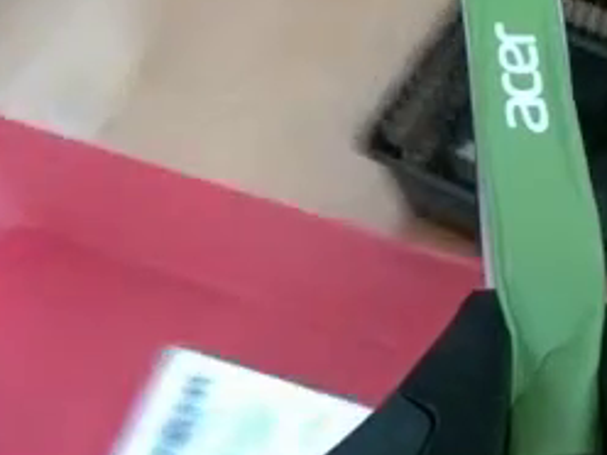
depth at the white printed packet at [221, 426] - 27.4cm
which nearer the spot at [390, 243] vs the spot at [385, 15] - The spot at [390, 243]
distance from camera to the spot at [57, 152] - 28.8cm
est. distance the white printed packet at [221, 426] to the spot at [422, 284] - 8.2cm
